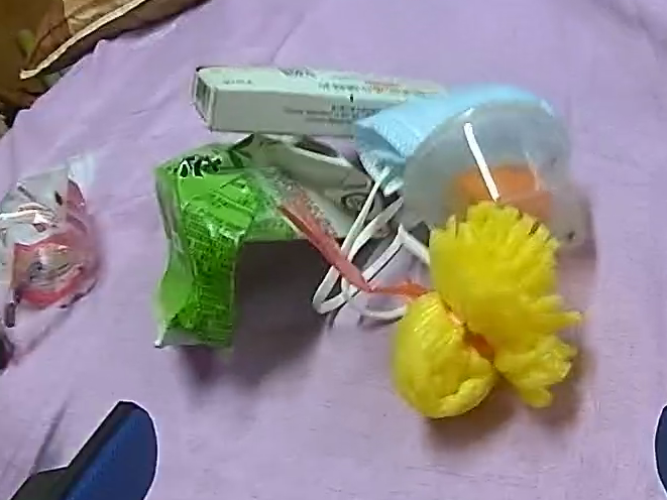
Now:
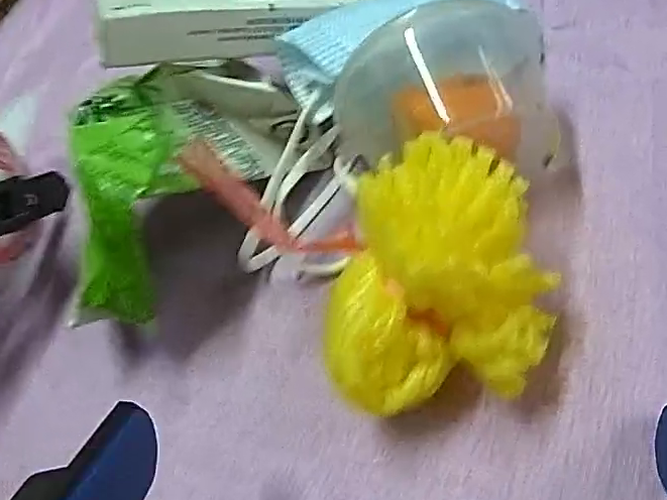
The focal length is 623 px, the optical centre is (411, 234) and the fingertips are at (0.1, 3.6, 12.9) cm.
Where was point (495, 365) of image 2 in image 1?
[530, 377]
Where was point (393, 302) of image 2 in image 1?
[453, 327]
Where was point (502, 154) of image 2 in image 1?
[540, 221]
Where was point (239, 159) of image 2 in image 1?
[319, 219]
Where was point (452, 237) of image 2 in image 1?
[505, 273]
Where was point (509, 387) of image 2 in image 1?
[539, 398]
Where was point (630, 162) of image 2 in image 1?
[636, 237]
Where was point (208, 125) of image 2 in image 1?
[289, 190]
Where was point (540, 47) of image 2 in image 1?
[567, 145]
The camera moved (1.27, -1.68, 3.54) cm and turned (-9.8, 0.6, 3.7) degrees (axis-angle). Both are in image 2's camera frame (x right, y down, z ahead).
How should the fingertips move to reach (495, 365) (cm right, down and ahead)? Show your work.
Match in image 1: (530, 377)
Lens distortion: small
Without the rotation = (530, 377) rotated by (9.8, -0.6, -3.7) degrees = (526, 260)
Disparity in y = 260 - 365 = -105 px
Pixels from centre = 260 - 234 = 26 px
Depth = (focal length · move down - pixels from centre · move ahead) / disparity = (623 · (-1.68) - 26 · 3.54) / (-105) = (-1046.64 - 92.04) / (-105) = -1138.68 / (-105) = 10.8 cm
Right of the camera = (x - centre x) · depth / focal length = (495 - 411) · 10.8 / 623 = 1.5 cm
Down from the camera = (y - centre y) · depth / focal length = (365 - 234) · 10.8 / 623 = 2.3 cm
From the fingertips = (right, down, depth) - fingertips = (1.5, 2.3, 10.8) - (0.1, 3.6, 12.9) = (1.4, -1.3, -2.1) cm
Between the fingers? maybe
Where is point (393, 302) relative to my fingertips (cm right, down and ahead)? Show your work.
Match in image 1: (453, 327)
Lens distortion: small
Without the rotation = (453, 327) rotated by (9.8, -0.6, -3.7) degrees = (448, 217)
Disparity in y = 217 - 302 = -85 px
Pixels from centre = 217 - 234 = -17 px
Depth = (focal length · move down - pixels from centre · move ahead) / disparity = (623 · (-1.68) - (-17) · 3.54) / (-85) = (-1046.64 - (-60.18)) / (-85) = -986.46 / (-85) = 11.6 cm
Right of the camera = (x - centre x) · depth / focal length = (393 - 411) · 11.6 / 623 = -0.3 cm
Down from the camera = (y - centre y) · depth / focal length = (302 - 234) · 11.6 / 623 = 1.3 cm
From the fingertips = (right, down, depth) - fingertips = (-0.3, 1.3, 11.6) - (0.1, 3.6, 12.9) = (-0.4, -2.3, -1.3) cm
Between the fingers? no
